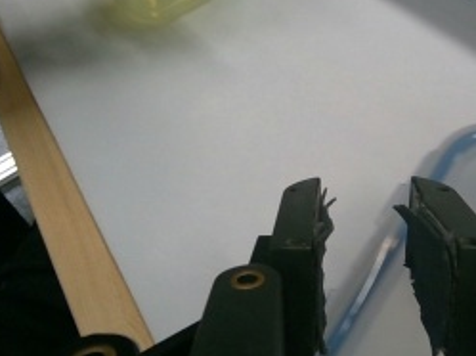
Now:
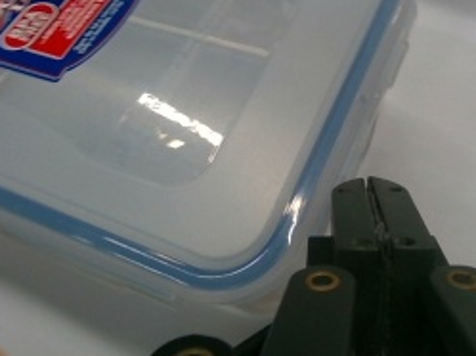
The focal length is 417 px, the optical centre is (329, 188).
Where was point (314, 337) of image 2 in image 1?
on the gripper
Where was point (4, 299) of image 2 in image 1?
out of view
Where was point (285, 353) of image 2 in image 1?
on the gripper
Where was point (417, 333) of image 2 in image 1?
on the gripper
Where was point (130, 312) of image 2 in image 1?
out of view
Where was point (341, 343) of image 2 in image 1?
on the gripper
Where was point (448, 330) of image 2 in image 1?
on the gripper
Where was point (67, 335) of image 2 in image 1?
out of view
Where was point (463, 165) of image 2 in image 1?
out of view
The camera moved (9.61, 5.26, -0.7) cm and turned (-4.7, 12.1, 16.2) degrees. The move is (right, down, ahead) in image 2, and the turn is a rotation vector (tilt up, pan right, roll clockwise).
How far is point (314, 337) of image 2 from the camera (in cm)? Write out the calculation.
In image 1: it moves with the camera, so can't triangulate
Depth by eye ≈ 5.7 cm
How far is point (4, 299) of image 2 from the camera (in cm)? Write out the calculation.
In image 1: out of view, so can't triangulate
Depth by eye ≈ 16.1 cm
